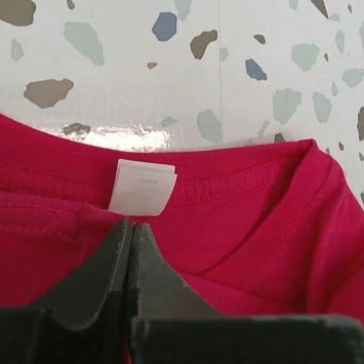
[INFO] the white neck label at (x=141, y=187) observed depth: 16.6 cm
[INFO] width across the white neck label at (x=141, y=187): 2.5 cm
